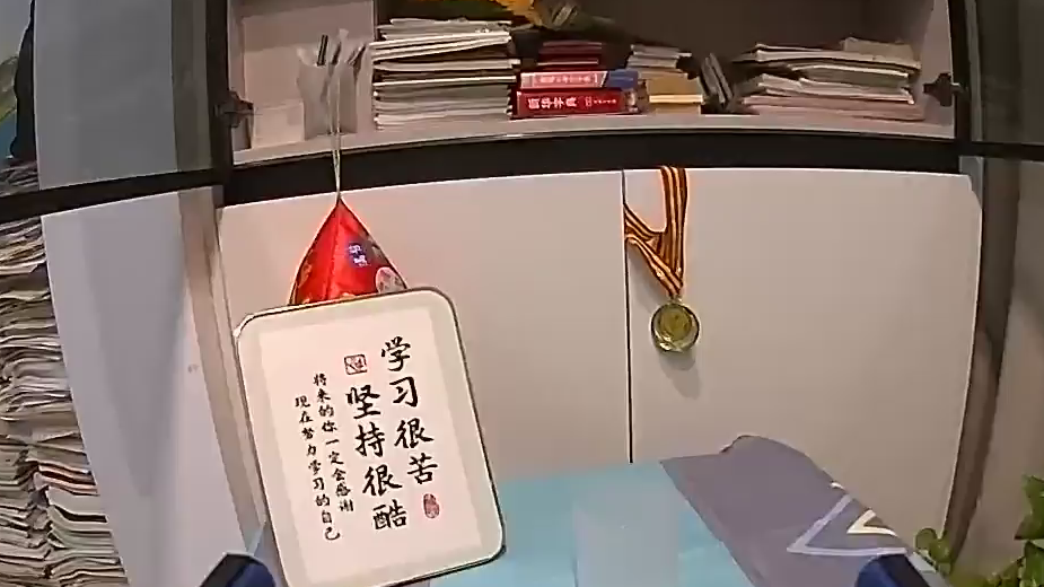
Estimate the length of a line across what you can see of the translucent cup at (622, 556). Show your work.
Physical size ≈ 7.3 cm
Edge pixels: (575, 556), (677, 556)
Apparent size = 677 - 575 = 102 px
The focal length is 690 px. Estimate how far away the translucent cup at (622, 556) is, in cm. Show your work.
Depth = focal length · physical size / apparent size = 690 · 7.3 / 102 = 49.4 cm
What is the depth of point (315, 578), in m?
0.51
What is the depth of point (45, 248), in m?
0.71
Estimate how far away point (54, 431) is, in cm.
87.2
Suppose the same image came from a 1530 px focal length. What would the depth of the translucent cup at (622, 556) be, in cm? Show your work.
Depth = focal length · physical size / apparent size = 1530 · 7.3 / 102 = 109.5 cm
